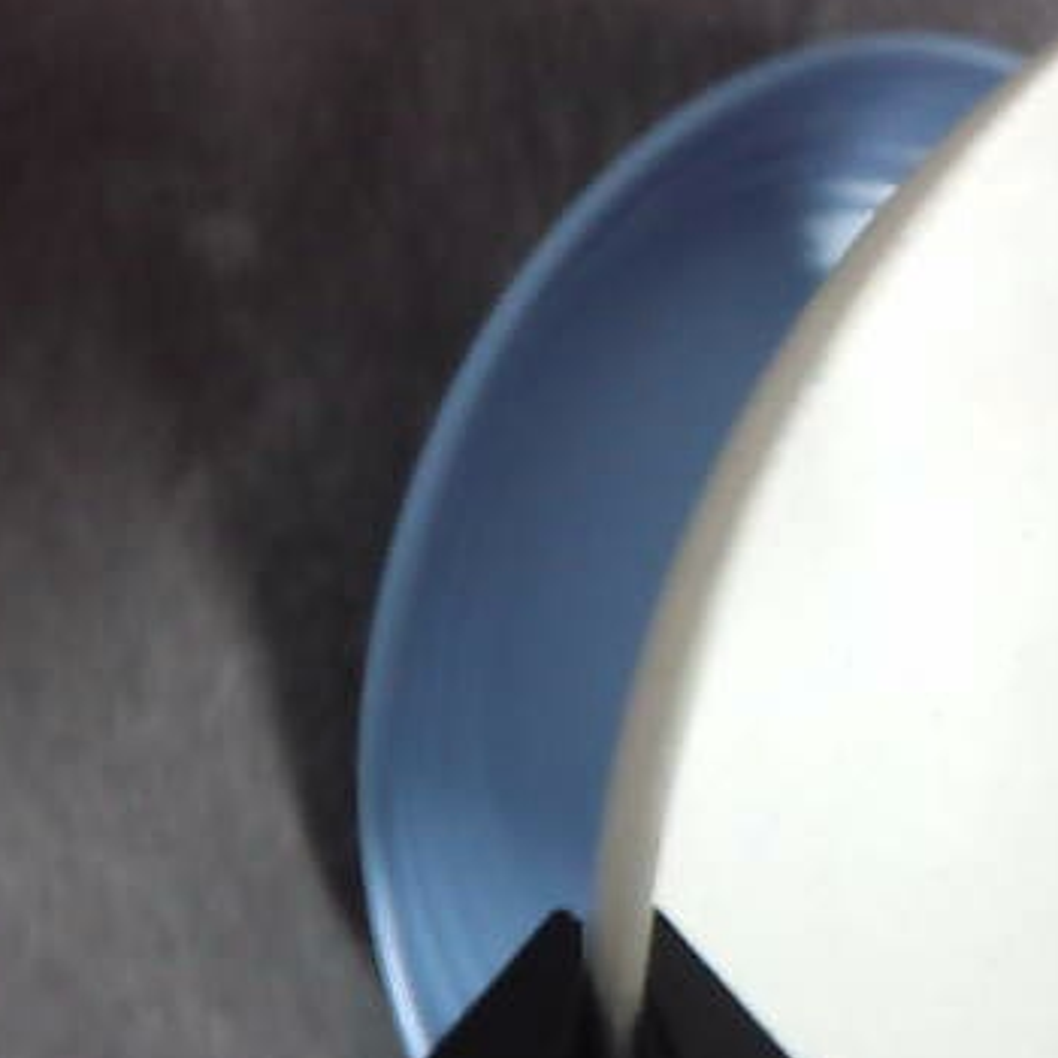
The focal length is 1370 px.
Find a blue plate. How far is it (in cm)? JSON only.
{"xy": [618, 361], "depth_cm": 19.9}
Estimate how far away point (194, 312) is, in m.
0.176
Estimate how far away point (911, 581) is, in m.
0.144
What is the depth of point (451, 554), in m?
0.181
